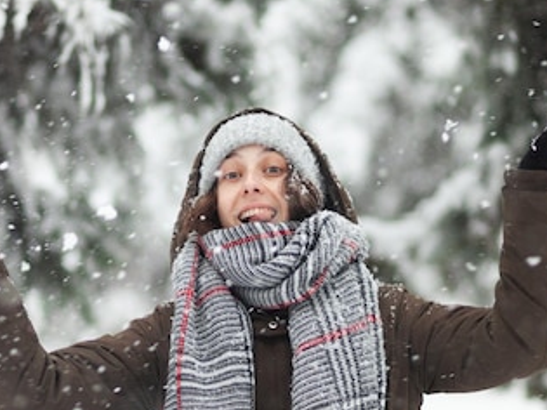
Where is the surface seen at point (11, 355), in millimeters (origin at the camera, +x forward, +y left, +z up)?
(2056, 449, -257)

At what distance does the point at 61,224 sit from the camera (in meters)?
6.76

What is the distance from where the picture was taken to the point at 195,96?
264 inches

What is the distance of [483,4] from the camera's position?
7.19 m

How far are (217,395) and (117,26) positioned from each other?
3861 millimetres

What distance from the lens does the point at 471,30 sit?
720 cm

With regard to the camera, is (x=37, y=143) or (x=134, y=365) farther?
(x=37, y=143)

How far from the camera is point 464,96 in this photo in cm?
735

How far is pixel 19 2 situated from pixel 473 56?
2.92m

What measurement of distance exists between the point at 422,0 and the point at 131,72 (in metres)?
1.95

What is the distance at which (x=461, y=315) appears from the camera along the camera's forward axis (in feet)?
7.13

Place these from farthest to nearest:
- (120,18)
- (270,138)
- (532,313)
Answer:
(120,18)
(270,138)
(532,313)

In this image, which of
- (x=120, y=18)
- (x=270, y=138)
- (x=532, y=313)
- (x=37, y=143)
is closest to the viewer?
(x=532, y=313)

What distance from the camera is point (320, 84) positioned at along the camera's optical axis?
775 cm

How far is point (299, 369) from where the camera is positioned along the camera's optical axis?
7.19 ft

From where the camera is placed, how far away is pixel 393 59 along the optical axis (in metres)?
7.58

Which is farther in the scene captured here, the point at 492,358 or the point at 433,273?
the point at 433,273

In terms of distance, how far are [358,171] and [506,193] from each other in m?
5.53

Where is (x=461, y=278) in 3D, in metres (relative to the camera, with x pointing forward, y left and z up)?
(7.31, -1.13, -0.44)

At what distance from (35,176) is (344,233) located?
15.1 ft

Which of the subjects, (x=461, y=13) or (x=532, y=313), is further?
(x=461, y=13)

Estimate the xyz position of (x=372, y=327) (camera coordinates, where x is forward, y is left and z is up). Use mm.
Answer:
(2227, -181, -225)

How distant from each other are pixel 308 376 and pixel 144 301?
5.42 m
